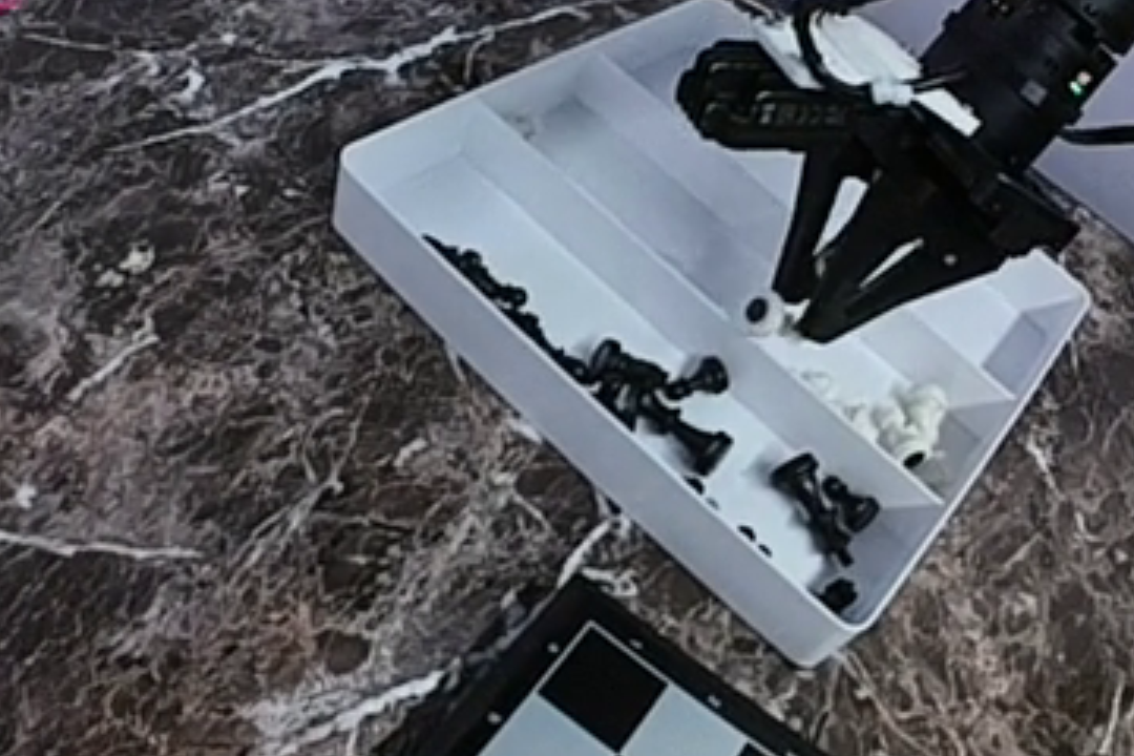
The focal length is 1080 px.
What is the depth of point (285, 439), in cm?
35.4
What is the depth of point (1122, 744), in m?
0.388
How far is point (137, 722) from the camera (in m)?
0.269
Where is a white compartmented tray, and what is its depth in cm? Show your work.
Position in the image: (641, 231)
Endpoints: (499, 83), (962, 496)
Size in pixels = sqrt((962 - 499)^2 + (496 - 83)^2) = 620 px
True size ≈ 27.1 cm
Depth = focal length * true size / size in pixels = 1080 * 27.1 / 620 = 47.2 cm
